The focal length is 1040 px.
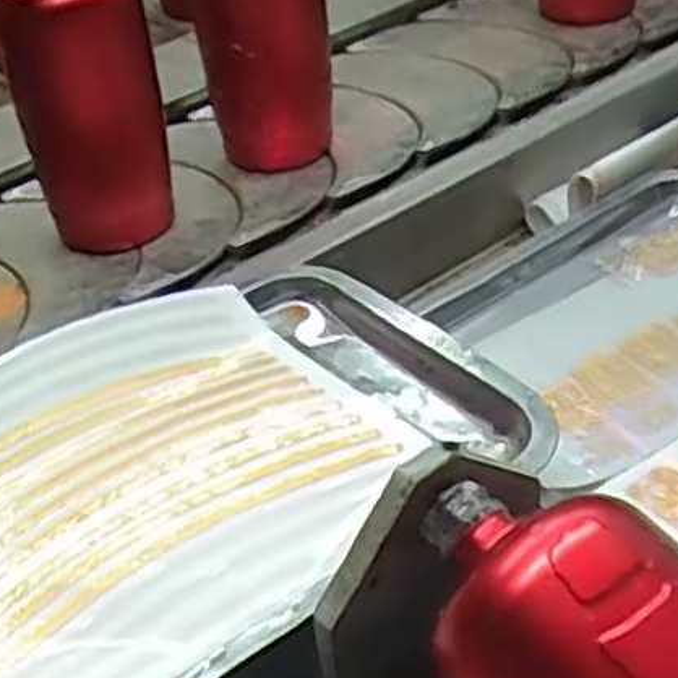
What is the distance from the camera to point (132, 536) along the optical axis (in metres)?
0.426

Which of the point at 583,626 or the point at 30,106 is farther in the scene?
the point at 30,106

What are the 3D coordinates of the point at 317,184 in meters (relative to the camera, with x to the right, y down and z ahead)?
(-0.015, -0.102, 0.682)

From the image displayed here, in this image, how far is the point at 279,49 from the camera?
65.1 centimetres

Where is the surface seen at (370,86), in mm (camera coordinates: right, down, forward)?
(24, -193, 797)

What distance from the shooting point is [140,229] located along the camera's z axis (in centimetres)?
65.0

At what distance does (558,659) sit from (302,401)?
21.6 centimetres

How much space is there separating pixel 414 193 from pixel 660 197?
0.509 ft

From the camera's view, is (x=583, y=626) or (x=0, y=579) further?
(x=0, y=579)

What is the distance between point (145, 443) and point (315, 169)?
29.1 centimetres

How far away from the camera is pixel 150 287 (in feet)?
1.968

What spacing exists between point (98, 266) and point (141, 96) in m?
0.106

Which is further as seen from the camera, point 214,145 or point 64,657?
point 214,145

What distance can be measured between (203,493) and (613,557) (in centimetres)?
20.4

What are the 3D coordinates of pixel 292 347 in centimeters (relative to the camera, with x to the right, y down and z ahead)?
(-2.3, 0.4, 51.8)

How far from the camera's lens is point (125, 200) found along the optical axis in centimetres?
63.9

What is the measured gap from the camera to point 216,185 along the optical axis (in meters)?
0.692

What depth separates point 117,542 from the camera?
16.69 inches

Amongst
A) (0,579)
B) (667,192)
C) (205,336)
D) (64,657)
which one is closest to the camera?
(64,657)

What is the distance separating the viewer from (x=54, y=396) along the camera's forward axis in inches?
19.68

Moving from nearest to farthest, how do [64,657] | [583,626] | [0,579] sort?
[583,626]
[64,657]
[0,579]

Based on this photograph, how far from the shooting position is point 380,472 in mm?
444

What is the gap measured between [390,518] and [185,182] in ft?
1.353
